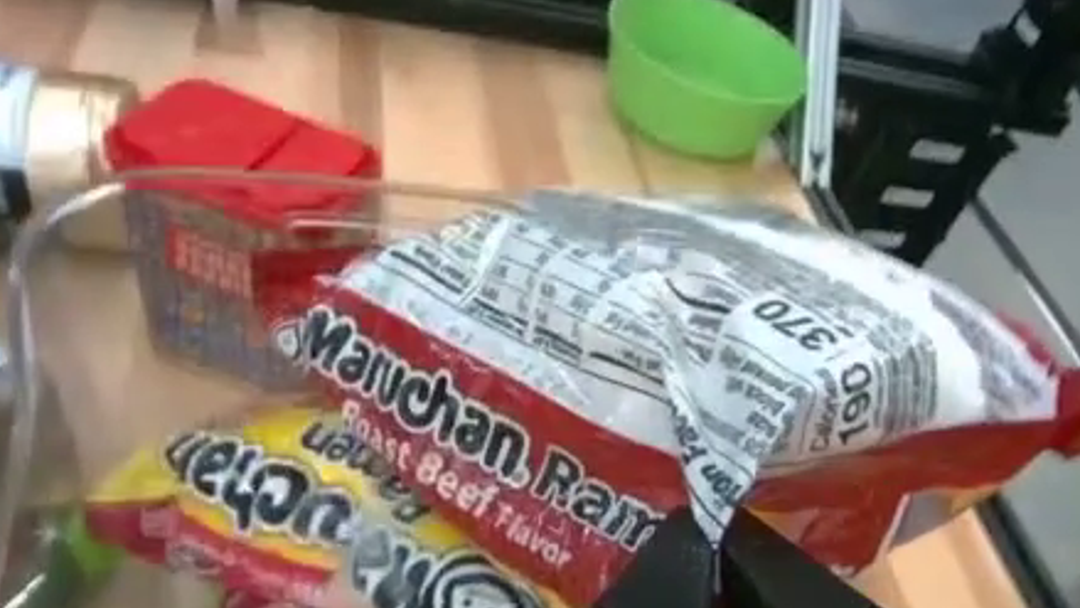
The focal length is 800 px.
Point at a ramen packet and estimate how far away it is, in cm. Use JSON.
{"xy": [606, 360], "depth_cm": 12.1}
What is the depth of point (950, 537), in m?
0.32
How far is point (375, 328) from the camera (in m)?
0.14
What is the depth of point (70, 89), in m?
0.25
